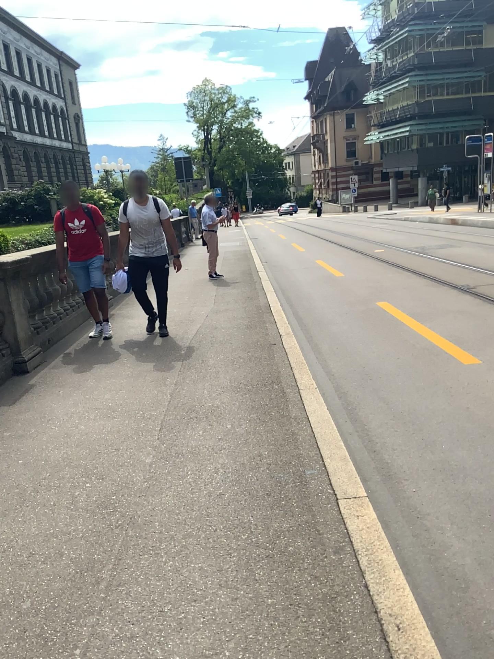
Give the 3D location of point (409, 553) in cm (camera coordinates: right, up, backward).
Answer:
(72, -101, -239)

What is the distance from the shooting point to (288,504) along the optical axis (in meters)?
2.73

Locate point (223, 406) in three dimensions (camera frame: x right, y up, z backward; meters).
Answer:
(-0.17, -0.65, -4.19)

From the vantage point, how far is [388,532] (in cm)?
257

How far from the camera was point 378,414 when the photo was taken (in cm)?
406

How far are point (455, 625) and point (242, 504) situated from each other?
1118 millimetres

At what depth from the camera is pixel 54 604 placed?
2.10m

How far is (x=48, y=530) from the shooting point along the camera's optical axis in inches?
103

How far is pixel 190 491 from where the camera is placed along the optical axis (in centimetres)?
293

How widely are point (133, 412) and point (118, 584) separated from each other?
207 centimetres

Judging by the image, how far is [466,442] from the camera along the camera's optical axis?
351 cm

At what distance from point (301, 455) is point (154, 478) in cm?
87

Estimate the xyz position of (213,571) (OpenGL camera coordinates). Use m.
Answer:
(-0.13, -1.02, -2.24)

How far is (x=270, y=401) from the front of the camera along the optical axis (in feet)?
13.9

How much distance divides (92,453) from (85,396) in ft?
4.07

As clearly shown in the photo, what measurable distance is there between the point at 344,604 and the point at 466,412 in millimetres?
2447

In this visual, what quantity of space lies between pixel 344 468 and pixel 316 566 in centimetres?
89

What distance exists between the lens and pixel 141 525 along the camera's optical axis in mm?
2625
